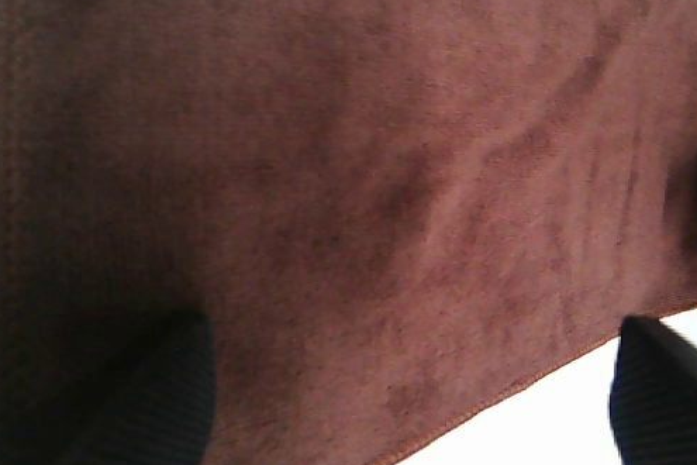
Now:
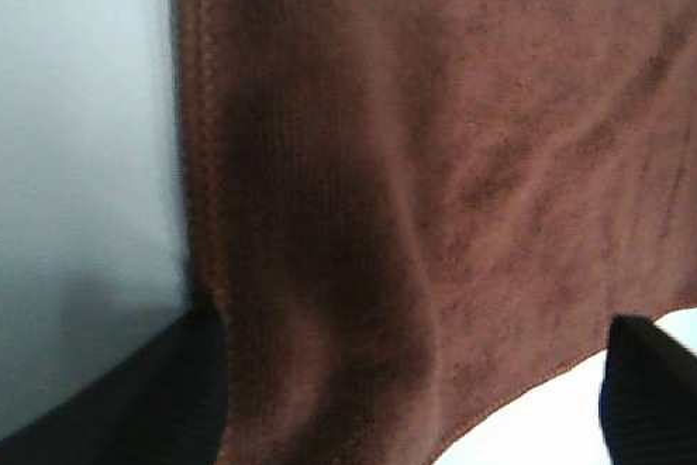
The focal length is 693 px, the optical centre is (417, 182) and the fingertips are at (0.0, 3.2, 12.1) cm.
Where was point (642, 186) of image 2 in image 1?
[591, 192]
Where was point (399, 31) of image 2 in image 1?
[282, 30]
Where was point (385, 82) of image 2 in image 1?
[265, 84]
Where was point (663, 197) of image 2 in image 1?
[617, 203]
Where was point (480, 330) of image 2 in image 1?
[415, 348]
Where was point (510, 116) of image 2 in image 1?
[427, 119]
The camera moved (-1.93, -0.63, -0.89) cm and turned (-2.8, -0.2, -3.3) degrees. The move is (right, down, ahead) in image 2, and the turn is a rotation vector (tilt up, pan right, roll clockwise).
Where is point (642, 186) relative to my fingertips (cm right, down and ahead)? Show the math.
Match in image 1: (591, 192)
Lens distortion: small
With the camera's turn undone = (591, 192) rotated by (2.8, 0.2, 3.3) degrees = (594, 168)
Parallax in x = 594 - 642 = -48 px
Pixels from centre = 594 - 417 = 177 px
Depth = (focal length * move right - pixels from centre * move ahead) / parallax = (693 * (-1.93) - 177 * (-0.89)) / (-48) = (-1337.49 - (-157.53)) / (-48) = -1179.96 / (-48) = 24.6 cm
Right of the camera = (x - centre x) * depth / focal length = (642 - 417) * 24.6 / 693 = 8.0 cm
Down from the camera = (y - centre y) * depth / focal length = (186 - 182) * 24.6 / 693 = 0.1 cm
From the fingertips = (right, down, depth) - fingertips = (8.0, 0.1, 24.6) - (0.0, 3.2, 12.1) = (8.0, -3.1, 12.5) cm
Is that point where the fingertips would close? no
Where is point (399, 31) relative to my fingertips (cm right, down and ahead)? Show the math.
Match in image 1: (282, 30)
Lens distortion: small
With the camera's turn undone = (282, 30) rotated by (2.8, 0.2, 3.3) degrees = (293, -13)
Parallax in x = 293 - 399 = -106 px
Pixels from centre = 293 - 417 = -124 px
Depth = (focal length * move right - pixels from centre * move ahead) / parallax = (693 * (-1.93) - (-124) * (-0.89)) / (-106) = (-1337.49 - 110.36) / (-106) = -1447.85 / (-106) = 13.7 cm
Right of the camera = (x - centre x) * depth / focal length = (399 - 417) * 13.7 / 693 = -0.4 cm
Down from the camera = (y - centre y) * depth / focal length = (31 - 182) * 13.7 / 693 = -3.0 cm
From the fingertips = (right, down, depth) - fingertips = (-0.4, -3.0, 13.7) - (0.0, 3.2, 12.1) = (-0.4, -6.2, 1.6) cm
Is that point where the fingertips would close? no
